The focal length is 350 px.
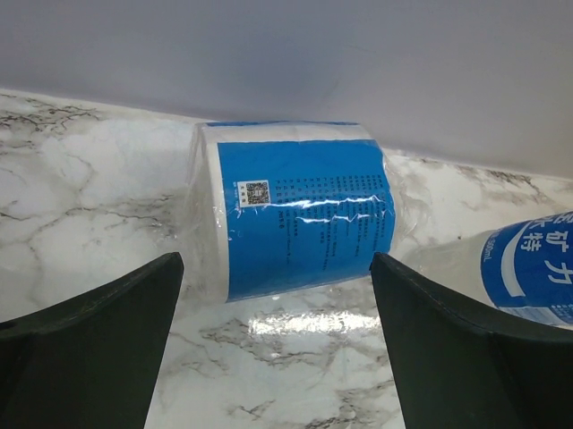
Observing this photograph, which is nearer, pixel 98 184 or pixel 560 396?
pixel 560 396

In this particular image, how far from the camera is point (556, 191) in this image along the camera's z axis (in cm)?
40.8

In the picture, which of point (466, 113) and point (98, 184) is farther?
point (466, 113)

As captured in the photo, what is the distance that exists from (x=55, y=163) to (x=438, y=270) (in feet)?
0.96

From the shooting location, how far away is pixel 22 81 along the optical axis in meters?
0.25

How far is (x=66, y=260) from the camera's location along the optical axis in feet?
0.78

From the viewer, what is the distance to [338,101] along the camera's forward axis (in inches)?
10.88

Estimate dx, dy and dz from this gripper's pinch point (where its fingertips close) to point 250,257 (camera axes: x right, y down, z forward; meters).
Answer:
(-0.013, 0.001, 0.028)

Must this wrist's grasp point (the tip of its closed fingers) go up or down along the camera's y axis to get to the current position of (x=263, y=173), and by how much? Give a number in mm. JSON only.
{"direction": "up", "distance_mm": 42}

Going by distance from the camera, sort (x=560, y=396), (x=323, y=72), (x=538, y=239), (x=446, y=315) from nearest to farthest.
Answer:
(x=560, y=396) < (x=446, y=315) < (x=538, y=239) < (x=323, y=72)

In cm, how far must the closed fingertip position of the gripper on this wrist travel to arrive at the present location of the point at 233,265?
3.5

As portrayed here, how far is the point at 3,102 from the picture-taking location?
0.811 ft

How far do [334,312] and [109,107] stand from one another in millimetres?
241

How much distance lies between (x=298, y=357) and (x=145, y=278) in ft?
0.61

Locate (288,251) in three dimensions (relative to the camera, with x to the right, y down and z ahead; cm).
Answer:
(0.0, 1.7, 18.4)

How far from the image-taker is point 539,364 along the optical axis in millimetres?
51

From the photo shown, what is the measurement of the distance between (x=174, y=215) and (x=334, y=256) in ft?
0.44

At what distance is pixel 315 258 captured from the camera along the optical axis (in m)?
0.19

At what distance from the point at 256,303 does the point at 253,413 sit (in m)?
0.08

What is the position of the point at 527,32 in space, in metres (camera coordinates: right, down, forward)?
(0.141, -0.110, 0.205)

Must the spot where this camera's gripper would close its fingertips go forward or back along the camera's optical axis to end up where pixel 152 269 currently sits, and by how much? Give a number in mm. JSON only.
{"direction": "back", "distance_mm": 26}

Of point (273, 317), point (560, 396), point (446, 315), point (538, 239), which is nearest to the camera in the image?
point (560, 396)

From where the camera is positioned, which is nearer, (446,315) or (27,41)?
(446,315)

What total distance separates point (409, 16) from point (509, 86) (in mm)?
113

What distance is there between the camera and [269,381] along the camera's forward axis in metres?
0.26

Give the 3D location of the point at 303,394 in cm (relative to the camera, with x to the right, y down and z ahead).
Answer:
(1.1, 13.4, 26.6)

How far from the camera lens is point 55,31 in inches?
8.03
